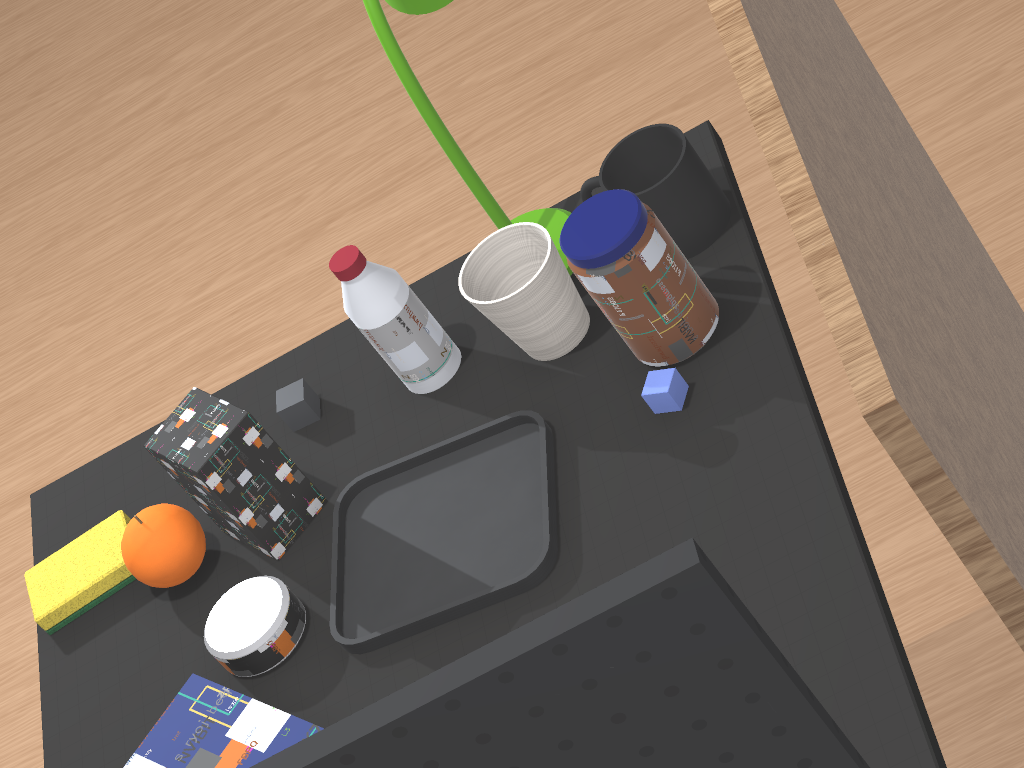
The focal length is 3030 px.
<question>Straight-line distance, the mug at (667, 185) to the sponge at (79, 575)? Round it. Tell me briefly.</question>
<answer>It comes to 2 ft.</answer>
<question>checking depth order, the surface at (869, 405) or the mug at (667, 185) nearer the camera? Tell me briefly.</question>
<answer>The closer one is the surface at (869, 405).</answer>
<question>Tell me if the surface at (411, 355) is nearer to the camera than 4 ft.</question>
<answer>No</answer>
